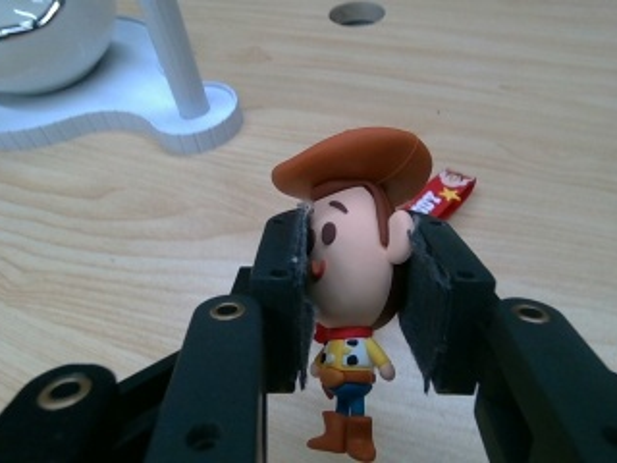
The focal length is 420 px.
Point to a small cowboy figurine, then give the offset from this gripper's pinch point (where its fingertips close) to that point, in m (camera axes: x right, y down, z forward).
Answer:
(355, 263), offset (-0.001, 0.000, -0.021)

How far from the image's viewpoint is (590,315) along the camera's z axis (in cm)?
17.7

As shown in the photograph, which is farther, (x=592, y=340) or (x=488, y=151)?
(x=488, y=151)

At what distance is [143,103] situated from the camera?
11.27 inches

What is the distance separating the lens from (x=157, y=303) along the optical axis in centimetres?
20.1

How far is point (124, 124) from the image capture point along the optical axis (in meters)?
0.289

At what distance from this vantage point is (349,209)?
0.096 metres

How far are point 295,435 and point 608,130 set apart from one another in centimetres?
25.0

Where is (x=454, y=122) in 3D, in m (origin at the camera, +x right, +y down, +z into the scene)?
(0.093, -0.070, 0.265)

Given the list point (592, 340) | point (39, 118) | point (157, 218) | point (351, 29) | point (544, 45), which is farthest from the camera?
point (351, 29)

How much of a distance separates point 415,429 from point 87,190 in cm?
22.4

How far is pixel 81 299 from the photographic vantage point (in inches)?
8.10

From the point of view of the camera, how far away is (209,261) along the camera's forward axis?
0.213m

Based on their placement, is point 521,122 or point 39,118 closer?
point 521,122

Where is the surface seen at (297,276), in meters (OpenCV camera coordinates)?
(-0.002, 0.008, 0.079)

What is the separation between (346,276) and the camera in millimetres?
91

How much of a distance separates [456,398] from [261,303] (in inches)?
4.67

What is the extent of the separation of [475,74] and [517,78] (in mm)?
29
